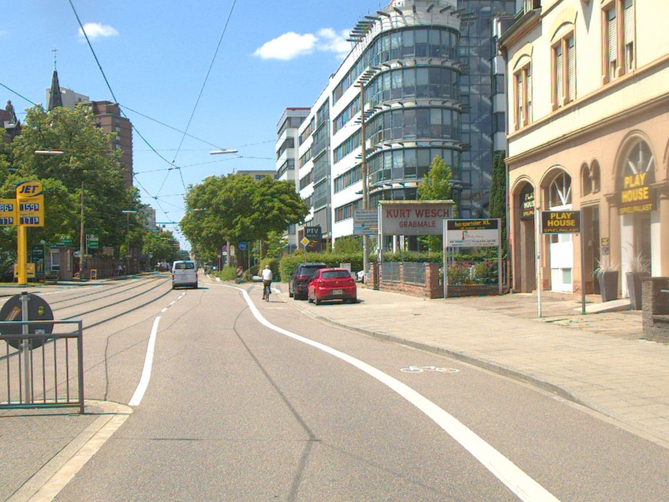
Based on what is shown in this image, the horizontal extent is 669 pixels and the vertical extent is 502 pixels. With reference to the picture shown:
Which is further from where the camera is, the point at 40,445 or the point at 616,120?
the point at 616,120

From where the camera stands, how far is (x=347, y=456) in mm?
6693

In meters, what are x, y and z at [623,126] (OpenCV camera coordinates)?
(7.64, -3.15, 22.84)

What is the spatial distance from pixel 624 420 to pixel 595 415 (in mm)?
307

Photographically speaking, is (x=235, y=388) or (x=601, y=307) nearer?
(x=235, y=388)

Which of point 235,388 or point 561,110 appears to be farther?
point 561,110

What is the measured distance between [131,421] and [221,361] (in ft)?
17.1

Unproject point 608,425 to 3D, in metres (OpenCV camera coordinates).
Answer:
(2.62, 1.59, 8.18)

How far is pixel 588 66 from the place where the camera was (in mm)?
25147

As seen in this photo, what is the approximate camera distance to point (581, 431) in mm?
7839

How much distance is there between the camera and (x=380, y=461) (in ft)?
21.4

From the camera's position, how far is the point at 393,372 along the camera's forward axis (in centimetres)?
1193

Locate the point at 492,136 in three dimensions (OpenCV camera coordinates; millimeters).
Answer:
(13398, -9327, 72688)

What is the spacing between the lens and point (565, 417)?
336 inches

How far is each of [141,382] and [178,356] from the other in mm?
3366

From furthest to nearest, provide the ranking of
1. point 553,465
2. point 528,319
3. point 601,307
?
point 601,307 → point 528,319 → point 553,465

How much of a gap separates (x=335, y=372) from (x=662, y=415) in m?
4.59

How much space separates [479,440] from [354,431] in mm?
1111

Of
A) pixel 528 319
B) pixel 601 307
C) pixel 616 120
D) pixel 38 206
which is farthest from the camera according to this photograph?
pixel 38 206

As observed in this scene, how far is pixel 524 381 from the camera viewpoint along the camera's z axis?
11.1 m

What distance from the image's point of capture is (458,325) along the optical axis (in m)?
19.0

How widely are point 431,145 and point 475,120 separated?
665cm

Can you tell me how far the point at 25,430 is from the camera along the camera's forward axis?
7537 mm
